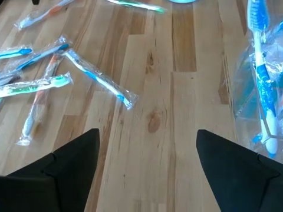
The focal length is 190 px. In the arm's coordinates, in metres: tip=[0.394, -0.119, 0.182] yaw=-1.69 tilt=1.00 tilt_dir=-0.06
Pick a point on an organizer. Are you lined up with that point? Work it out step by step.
Organizer: pixel (270, 76)
Where the gripper would land if lowered straight down: (150, 201)
Offset right in the picture ≈ 0.127 m
Offset up in the picture ≈ 0.089 m
Picture right, in the arm's axes = (cos(yaw), sin(yaw)) = (cos(-1.69), sin(-1.69)) = (-0.119, -0.993)
Picture up, in the arm's axes = (-sin(yaw), cos(yaw)) = (0.993, -0.119)
Move = offset right · picture right + offset up · picture up = 0.127 · (-0.119, -0.993) + 0.089 · (0.993, -0.119) = (0.073, -0.137) m
Target = tip + move = (0.394, -0.119) + (0.073, -0.137) = (0.467, -0.256) m
Distance to move = √(0.073² + (-0.137)²) = 0.155 m
Lined up (within 0.02 m)? 0.155 ≥ 0.02, so no
